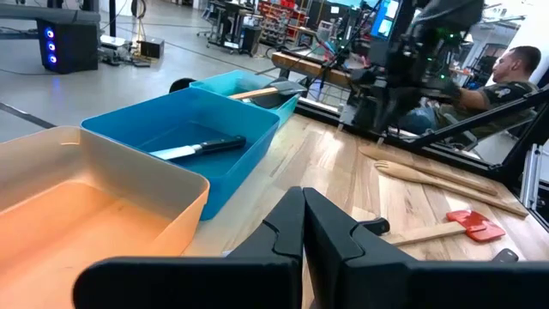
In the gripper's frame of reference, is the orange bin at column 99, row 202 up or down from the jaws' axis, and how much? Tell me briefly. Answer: You'd move 9.6 cm down.
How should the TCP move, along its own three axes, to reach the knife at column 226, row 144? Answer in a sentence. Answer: Move 9.8 cm to the left, 8.7 cm down and 36.0 cm forward.
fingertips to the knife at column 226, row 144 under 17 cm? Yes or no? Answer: no
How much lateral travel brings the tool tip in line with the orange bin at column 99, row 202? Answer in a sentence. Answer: In the left-right direction, the orange bin at column 99, row 202 is displaced from the claw by 20.8 cm to the left.
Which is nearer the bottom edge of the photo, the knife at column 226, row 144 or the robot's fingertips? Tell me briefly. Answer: The robot's fingertips are closer to the bottom edge than the knife at column 226, row 144.
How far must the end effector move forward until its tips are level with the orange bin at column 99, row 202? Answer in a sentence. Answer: Along the tool axis, the orange bin at column 99, row 202 sits beyond the tool tip by 17.5 cm.
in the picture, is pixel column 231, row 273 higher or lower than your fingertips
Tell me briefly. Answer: In the picture, pixel column 231, row 273 appears lower than the fingertips.
